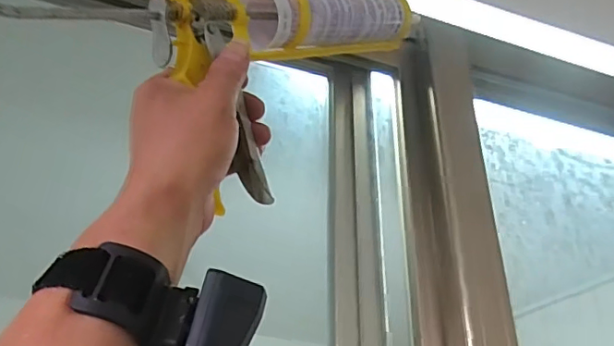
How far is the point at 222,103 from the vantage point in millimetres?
301

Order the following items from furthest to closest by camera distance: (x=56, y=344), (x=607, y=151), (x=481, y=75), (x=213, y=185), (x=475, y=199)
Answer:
(x=607, y=151)
(x=481, y=75)
(x=475, y=199)
(x=213, y=185)
(x=56, y=344)

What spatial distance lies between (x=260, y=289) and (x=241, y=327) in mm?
21

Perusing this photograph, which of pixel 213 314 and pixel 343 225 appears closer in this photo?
pixel 213 314

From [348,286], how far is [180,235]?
0.254 meters

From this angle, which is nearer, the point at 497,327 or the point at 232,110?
the point at 232,110

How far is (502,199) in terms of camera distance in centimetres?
54.1

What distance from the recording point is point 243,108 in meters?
0.355

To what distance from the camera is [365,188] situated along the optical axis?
552mm

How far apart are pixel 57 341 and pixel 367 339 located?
316mm

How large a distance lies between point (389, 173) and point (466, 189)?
0.270 feet

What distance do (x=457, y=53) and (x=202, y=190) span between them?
1.342 ft

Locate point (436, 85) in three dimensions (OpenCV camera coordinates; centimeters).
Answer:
(13.7, -9.3, 58.5)

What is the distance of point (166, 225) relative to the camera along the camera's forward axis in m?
0.259

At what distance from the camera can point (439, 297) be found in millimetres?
483

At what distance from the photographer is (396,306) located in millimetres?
487

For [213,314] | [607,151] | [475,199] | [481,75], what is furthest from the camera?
[607,151]

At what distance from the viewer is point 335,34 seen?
45.9 cm

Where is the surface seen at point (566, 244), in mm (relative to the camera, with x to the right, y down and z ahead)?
(256, 72, 549)

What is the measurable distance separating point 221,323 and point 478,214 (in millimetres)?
331

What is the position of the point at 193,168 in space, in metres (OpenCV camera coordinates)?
(-0.061, -0.002, 0.279)

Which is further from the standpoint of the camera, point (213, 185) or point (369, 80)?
point (369, 80)

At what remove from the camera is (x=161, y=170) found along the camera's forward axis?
0.899 ft
